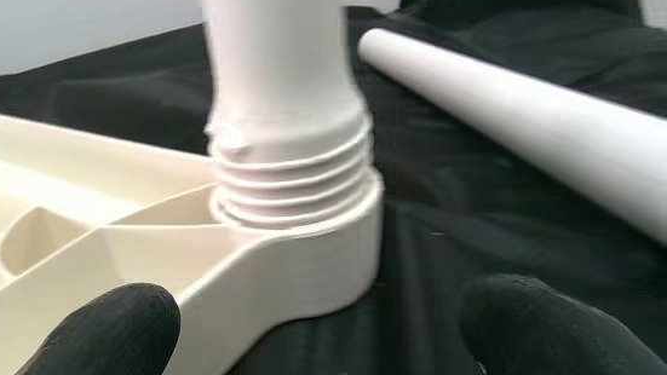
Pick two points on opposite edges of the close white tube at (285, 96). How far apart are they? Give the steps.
Actual span ≈ 4.3 cm
Opposite edges: (215, 99), (359, 93)
Span in the image = √((359 − 215)² + (99 − 93)²) = 144 px
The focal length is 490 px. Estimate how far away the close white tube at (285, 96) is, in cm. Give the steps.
Depth = focal length × actual span / span in the image = 490 × 4.3 / 144 = 14.6 cm
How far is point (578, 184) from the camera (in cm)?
17.8
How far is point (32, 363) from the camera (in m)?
0.070
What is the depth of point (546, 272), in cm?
17.2
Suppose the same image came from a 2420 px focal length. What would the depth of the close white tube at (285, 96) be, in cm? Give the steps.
Depth = focal length × actual span / span in the image = 2420 × 4.3 / 144 = 72.3 cm
